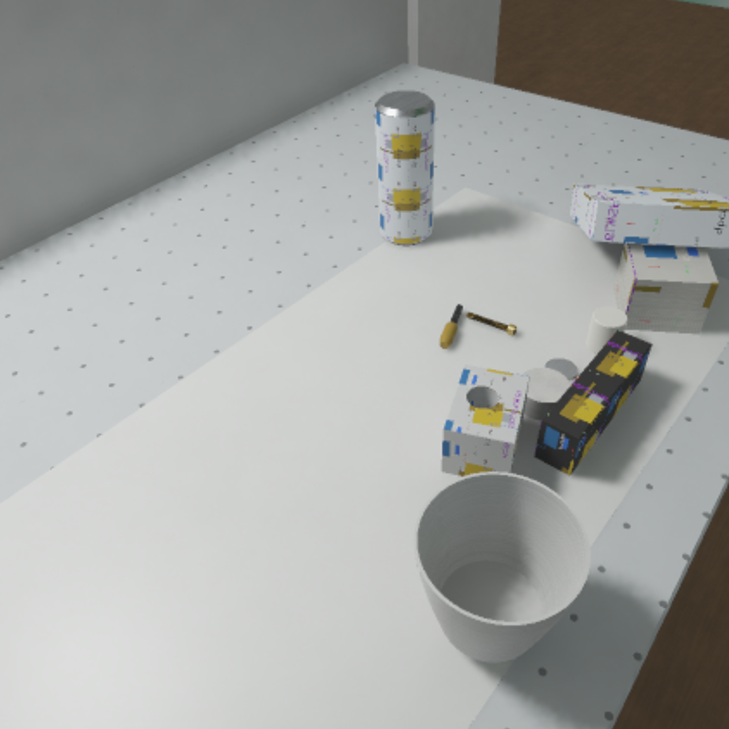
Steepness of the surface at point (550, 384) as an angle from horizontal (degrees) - 0°
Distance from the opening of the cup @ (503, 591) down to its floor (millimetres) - 68mm
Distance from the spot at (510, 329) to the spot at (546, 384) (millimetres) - 80mm
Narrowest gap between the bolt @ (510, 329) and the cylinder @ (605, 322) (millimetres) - 57mm
